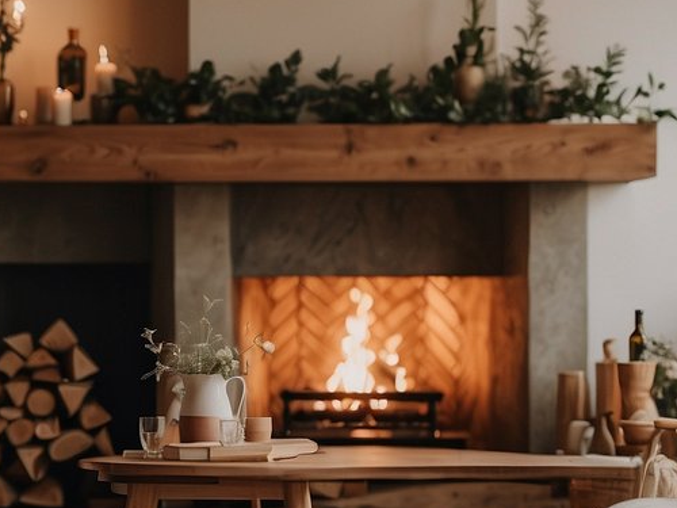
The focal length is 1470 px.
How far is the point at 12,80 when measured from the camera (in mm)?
5831

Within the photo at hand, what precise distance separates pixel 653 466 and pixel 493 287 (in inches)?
80.2

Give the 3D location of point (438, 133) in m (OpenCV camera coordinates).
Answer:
(0.36, -0.44, 5.47)

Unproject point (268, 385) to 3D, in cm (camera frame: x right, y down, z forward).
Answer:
(-29, 54, 603)

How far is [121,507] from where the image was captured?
5.83 metres

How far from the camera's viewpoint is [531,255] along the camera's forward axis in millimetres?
5649

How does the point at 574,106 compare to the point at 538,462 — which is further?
the point at 574,106

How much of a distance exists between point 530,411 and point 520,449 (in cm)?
16

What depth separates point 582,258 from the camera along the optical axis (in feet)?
18.8

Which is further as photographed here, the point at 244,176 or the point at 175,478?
the point at 244,176

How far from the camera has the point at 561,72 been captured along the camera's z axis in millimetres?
5895

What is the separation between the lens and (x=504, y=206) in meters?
5.93

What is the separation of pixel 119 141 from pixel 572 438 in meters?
1.98

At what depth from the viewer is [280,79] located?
18.1ft

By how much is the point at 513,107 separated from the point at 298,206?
0.90 meters

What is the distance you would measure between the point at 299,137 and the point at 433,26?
0.73m

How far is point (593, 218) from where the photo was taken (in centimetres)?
594

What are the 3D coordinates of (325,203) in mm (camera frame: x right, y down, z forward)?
(-53, -196, 5829)

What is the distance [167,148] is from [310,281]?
1.01 metres

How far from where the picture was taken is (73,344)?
579 cm

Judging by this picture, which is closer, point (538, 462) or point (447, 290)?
point (538, 462)
